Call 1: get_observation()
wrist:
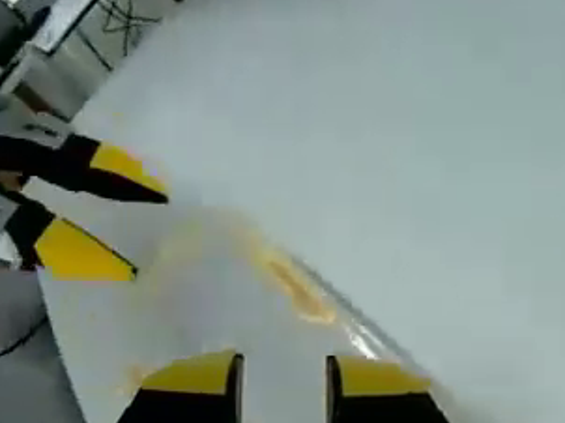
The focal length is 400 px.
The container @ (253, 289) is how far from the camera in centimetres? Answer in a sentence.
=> From the viewpoint of this photo, the container @ (253, 289) is 29.2 cm away.
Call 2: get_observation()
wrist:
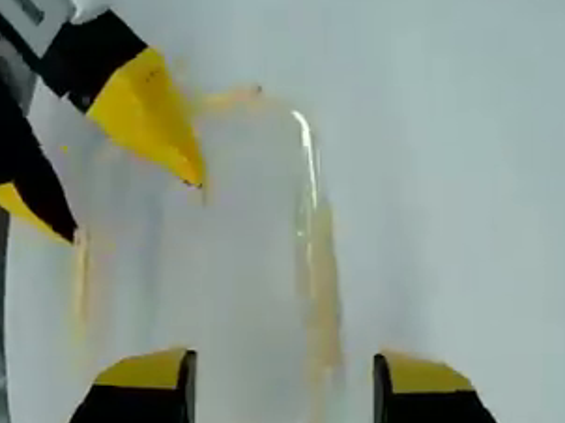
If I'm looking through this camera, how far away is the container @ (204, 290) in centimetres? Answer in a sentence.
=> From where the picture was taken, the container @ (204, 290) is about 22.7 cm away.
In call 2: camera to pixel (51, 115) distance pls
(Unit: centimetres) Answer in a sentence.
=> The distance between the camera and pixel (51, 115) comes out to 28.6 cm.
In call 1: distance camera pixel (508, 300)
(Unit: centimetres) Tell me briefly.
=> The range from the camera to pixel (508, 300) is 20.1 cm.
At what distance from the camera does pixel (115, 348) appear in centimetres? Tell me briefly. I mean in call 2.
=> In camera coordinates, pixel (115, 348) has a depth of 22.5 cm.
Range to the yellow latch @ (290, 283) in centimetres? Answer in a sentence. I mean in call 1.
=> Seen from the camera, the yellow latch @ (290, 283) lies at a depth of 27.9 cm.
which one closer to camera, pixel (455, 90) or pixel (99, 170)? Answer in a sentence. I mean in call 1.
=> Between pixel (99, 170) and pixel (455, 90), the nearer to the camera turns out to be pixel (99, 170).
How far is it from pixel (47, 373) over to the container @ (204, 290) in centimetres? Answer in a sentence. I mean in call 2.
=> The distance separating pixel (47, 373) and the container @ (204, 290) is roughly 13.6 cm.
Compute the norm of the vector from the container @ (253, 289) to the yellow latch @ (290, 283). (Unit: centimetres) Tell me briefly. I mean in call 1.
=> The container @ (253, 289) and the yellow latch @ (290, 283) are 3.1 cm apart.
